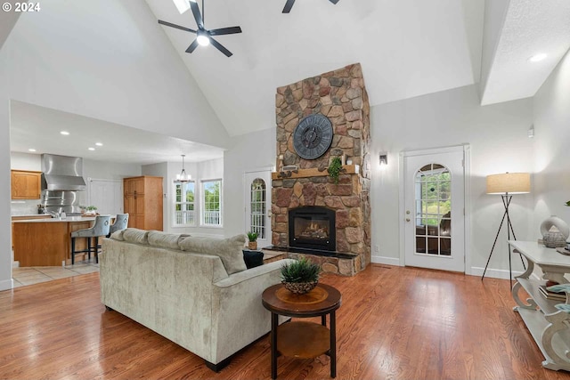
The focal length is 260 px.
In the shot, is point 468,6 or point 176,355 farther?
point 468,6

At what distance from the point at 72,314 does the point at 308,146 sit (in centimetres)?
416

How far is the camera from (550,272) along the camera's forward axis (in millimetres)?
2244

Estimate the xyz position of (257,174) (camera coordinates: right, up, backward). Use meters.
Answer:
(-0.67, 0.37, -6.48)

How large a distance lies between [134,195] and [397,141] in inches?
316

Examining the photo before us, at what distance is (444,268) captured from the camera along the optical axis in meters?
4.38

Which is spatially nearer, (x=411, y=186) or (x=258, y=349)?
(x=258, y=349)

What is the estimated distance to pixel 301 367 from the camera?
1.93m

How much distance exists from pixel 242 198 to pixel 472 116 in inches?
198

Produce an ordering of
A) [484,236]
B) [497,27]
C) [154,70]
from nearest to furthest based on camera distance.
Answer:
[497,27] < [484,236] < [154,70]

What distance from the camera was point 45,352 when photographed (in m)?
2.14

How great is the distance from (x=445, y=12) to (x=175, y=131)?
5.08 m

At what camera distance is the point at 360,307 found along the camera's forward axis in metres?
3.02

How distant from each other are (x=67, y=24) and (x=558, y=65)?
6612mm

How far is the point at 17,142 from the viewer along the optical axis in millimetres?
6004

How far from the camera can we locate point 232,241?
81.7 inches

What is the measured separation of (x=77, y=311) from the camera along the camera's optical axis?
296 cm

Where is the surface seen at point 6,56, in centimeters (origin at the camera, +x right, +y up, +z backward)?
(-375, 180, -356)

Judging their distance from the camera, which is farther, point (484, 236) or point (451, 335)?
point (484, 236)

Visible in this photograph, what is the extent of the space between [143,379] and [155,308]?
613 mm

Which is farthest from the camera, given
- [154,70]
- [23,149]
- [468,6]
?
[23,149]

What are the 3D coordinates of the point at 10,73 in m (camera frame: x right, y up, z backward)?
(-3.74, 1.59, -3.59)

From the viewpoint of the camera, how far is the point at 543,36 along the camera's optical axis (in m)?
2.47
